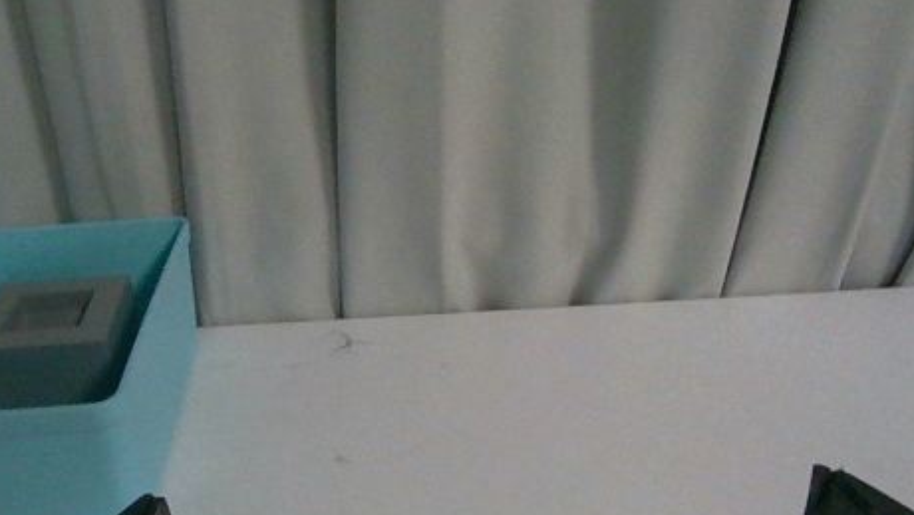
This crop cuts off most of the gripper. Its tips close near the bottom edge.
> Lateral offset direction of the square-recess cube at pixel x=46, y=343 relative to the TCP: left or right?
left
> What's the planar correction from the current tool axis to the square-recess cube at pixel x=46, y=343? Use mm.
left 219, down 179
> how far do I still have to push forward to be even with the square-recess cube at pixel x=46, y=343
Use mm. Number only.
330
